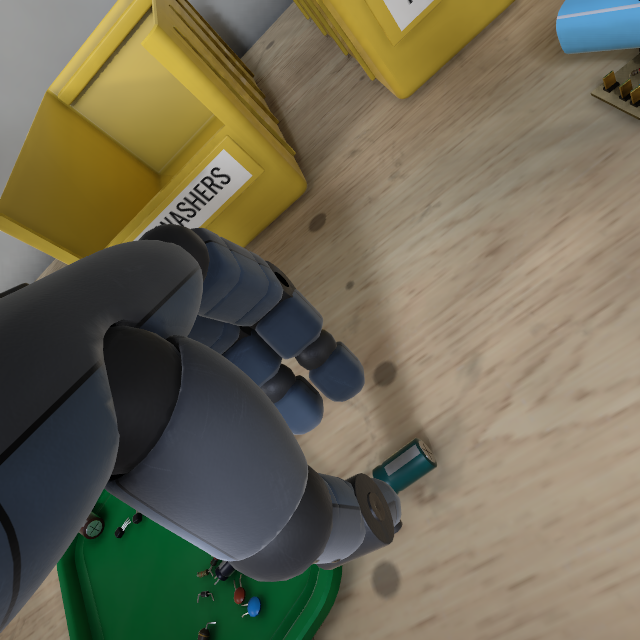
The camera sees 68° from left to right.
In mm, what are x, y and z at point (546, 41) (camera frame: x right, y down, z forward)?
(114, -140, 240)

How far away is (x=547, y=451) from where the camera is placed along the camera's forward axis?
153mm

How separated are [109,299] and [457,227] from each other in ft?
0.587

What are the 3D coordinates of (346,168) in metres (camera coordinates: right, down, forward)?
(0.017, -0.095, 0.300)

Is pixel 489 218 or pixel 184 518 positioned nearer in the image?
pixel 184 518

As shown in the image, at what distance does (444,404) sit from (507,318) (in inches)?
1.61

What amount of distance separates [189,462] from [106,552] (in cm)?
25.1

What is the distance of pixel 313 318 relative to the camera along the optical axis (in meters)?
0.152

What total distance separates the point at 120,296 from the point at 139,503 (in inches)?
1.28

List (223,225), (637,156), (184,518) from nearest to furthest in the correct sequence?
(184,518) → (637,156) → (223,225)

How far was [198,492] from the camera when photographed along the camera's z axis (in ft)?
0.238

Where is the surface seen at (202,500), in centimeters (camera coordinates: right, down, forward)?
(-1.8, 2.8, 7.3)

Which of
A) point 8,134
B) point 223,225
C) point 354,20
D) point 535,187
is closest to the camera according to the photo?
point 535,187

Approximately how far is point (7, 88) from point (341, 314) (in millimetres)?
500

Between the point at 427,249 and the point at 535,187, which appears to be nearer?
the point at 535,187

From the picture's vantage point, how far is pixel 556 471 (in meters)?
0.149

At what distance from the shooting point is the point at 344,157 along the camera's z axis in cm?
30.7

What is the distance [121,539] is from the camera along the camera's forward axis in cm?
26.8

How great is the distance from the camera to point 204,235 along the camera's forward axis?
4.84 inches

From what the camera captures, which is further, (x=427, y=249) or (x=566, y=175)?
(x=427, y=249)

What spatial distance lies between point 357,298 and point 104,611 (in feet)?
0.687

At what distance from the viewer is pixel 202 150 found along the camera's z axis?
0.908 ft

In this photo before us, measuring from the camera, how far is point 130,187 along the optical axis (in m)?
0.440
